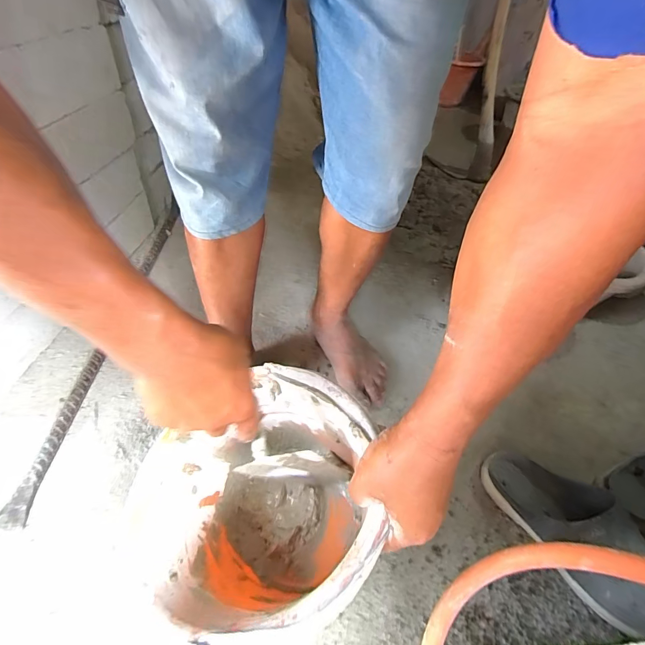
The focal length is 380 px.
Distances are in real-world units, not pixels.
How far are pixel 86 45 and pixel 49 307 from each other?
0.640 meters

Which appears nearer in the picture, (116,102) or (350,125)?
(350,125)

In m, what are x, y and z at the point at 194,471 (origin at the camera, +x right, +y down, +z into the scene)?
(-0.148, 0.171, 0.445)

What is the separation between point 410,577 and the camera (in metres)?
0.481

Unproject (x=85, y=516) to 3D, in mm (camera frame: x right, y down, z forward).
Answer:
(-296, 241, 483)

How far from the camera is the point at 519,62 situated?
1463mm

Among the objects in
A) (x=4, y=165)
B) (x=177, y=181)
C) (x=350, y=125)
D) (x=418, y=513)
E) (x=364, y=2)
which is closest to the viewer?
(x=4, y=165)

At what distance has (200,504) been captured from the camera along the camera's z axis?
44.9 centimetres

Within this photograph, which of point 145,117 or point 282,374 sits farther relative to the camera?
point 145,117

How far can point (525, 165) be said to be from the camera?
0.201 metres

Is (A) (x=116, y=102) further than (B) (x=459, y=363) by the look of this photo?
Yes

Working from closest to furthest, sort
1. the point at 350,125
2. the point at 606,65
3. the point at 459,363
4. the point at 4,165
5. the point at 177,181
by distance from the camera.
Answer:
1. the point at 606,65
2. the point at 4,165
3. the point at 459,363
4. the point at 350,125
5. the point at 177,181

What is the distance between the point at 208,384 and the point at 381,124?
29.4 cm

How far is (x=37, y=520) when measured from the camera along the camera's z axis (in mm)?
474

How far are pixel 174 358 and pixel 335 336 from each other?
408 millimetres

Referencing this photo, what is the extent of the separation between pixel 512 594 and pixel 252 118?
0.639 m

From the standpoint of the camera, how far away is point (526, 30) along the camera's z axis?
1422 mm

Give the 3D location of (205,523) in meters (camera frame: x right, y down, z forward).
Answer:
(-0.135, 0.231, 0.447)

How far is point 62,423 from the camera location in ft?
1.807

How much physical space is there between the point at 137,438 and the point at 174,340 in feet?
1.237

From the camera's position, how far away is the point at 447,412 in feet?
0.857

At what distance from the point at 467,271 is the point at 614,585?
1.537ft

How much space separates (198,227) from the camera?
0.467 m
